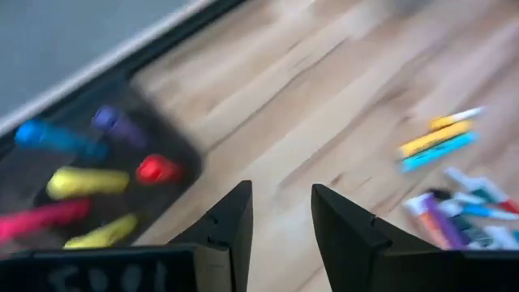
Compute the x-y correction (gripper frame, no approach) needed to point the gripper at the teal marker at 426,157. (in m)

Right by 0.222 metres, down by 0.083 metres.

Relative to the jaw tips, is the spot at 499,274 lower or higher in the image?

Lower.

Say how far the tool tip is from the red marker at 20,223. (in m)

0.236 metres.

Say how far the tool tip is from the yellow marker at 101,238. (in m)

0.206 metres.

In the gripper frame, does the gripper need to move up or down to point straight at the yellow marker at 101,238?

Down.

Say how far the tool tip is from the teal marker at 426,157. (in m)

0.343 metres.

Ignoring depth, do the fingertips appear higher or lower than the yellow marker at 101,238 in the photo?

Higher.

